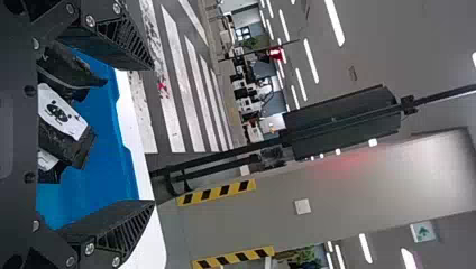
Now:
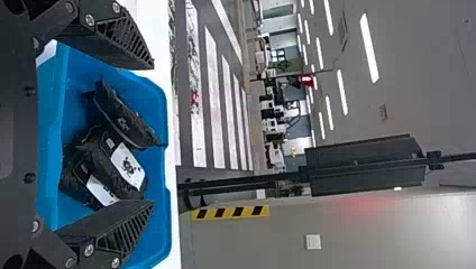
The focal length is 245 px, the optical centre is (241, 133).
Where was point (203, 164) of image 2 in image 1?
[182, 149]
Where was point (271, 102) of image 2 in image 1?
[242, 81]
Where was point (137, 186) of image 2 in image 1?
[76, 135]
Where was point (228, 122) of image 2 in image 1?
[201, 105]
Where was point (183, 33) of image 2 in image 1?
[138, 12]
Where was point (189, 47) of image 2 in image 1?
[146, 28]
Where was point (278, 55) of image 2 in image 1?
[244, 33]
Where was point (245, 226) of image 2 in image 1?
[233, 204]
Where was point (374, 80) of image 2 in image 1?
[340, 43]
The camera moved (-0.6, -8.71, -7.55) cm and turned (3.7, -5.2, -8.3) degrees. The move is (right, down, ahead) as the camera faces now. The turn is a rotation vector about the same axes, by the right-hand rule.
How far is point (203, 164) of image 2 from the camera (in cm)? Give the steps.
In image 1: (182, 149)
Lens distortion: small
With the camera's turn undone = (182, 149) rotated by (-3.7, 5.2, 8.3) degrees = (202, 157)
Disparity in y = 157 − 164 = -7 px, too small to triangulate
Depth by eye ≈ 304.8 cm
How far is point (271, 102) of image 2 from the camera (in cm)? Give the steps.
In image 1: (242, 81)
Lens distortion: small
With the camera's turn undone = (242, 81) rotated by (-3.7, 5.2, 8.3) degrees = (270, 99)
Disparity in y = 99 − 102 = -3 px, too small to triangulate
Depth by eye ≈ 888.2 cm
